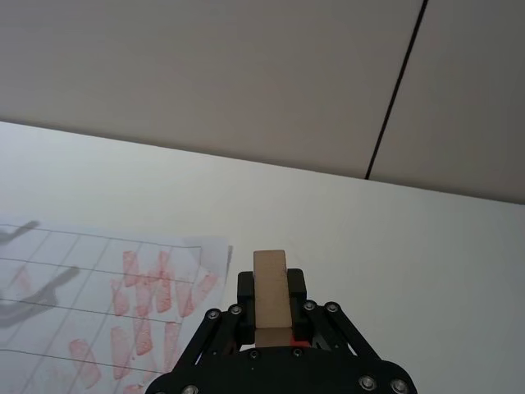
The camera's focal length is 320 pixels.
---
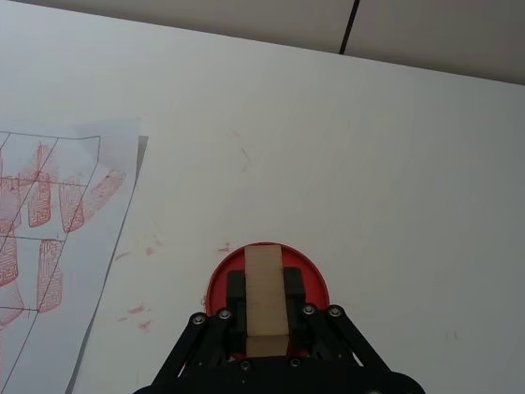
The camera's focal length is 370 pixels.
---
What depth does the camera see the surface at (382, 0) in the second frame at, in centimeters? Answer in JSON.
{"answer_cm": 33.2}
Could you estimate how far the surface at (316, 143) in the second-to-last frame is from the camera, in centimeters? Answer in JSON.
{"answer_cm": 43.1}
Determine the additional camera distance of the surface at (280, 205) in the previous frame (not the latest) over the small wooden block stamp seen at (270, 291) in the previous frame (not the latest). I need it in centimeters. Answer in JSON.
{"answer_cm": 22.3}
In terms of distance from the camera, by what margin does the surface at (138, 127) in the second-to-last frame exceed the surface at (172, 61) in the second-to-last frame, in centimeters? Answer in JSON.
{"answer_cm": 7.0}
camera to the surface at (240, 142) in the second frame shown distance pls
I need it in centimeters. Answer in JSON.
{"answer_cm": 25.5}
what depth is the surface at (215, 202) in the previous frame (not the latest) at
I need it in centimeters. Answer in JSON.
{"answer_cm": 37.4}
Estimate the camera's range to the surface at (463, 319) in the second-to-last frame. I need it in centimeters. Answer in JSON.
{"answer_cm": 29.5}
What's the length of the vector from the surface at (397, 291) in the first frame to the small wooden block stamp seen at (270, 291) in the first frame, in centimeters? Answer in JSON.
{"answer_cm": 20.4}
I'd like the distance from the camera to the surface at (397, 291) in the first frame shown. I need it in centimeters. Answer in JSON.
{"answer_cm": 31.0}
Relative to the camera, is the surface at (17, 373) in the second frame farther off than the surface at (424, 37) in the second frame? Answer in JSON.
{"answer": false}
